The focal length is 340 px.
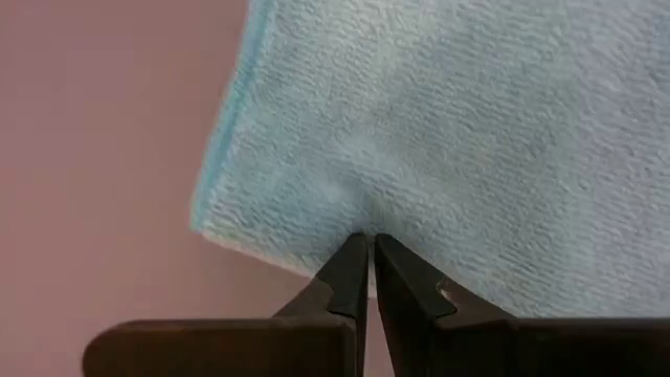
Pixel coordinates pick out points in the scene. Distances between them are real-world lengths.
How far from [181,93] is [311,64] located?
5.1 centimetres

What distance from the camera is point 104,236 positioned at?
12.9 cm

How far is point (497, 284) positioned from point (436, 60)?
7.1 cm

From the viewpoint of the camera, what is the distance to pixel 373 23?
10.1 centimetres

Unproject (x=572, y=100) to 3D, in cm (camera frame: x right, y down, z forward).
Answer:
(6.7, -2.6, 9.6)

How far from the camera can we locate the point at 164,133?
0.401 feet

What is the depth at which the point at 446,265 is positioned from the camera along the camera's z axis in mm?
104

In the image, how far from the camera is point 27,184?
0.127 meters

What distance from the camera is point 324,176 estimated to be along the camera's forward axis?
0.333 ft

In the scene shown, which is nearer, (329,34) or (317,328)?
(317,328)

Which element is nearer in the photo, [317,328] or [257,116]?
[317,328]

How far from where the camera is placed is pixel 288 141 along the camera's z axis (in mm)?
102

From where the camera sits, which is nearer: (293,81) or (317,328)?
(317,328)

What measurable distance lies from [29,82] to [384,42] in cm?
12.6

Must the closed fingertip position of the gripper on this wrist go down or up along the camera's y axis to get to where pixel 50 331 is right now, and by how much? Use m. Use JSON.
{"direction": "down", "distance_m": 0.039}

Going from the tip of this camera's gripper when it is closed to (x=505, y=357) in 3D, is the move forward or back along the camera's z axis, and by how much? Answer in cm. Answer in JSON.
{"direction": "back", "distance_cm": 7.3}

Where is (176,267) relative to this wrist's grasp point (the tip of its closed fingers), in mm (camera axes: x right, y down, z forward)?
(-71, 10, 19)

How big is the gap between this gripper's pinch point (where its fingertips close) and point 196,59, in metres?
0.088

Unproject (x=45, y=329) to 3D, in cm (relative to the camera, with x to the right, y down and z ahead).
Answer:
(-12.1, 5.7, 13.9)

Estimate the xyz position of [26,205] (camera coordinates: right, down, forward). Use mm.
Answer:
(-120, 5, 129)

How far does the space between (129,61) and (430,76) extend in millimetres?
105

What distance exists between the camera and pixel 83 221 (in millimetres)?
129

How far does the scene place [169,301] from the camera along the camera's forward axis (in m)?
0.130

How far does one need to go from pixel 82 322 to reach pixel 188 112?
9.7cm

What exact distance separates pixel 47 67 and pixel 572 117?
174 millimetres
